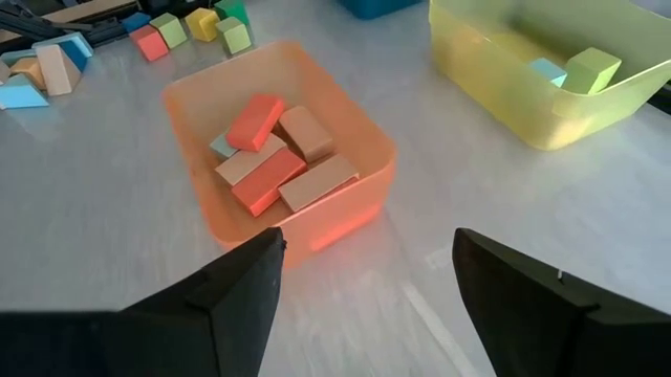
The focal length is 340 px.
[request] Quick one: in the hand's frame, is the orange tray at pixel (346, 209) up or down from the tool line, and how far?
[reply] Down: 37 mm.
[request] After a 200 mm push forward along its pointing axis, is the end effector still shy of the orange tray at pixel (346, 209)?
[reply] No.
